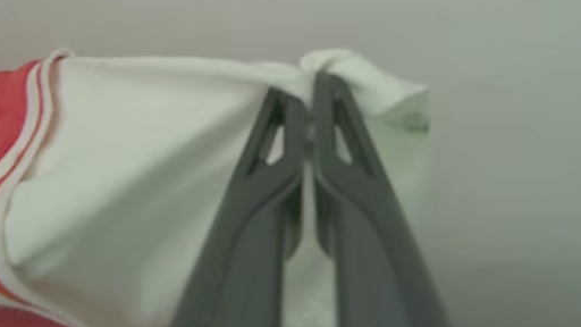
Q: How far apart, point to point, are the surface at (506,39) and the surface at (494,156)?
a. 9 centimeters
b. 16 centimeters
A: a
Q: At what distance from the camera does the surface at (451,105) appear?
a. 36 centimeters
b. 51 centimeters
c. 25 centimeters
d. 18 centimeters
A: a
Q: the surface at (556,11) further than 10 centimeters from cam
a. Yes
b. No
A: a
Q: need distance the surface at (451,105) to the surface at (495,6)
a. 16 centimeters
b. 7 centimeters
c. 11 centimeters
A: b
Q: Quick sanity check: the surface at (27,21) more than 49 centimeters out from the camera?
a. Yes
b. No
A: b
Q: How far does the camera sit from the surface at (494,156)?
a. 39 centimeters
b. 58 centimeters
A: a
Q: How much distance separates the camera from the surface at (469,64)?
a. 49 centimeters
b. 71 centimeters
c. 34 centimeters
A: c
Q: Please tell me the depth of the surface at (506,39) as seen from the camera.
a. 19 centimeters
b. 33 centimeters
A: b
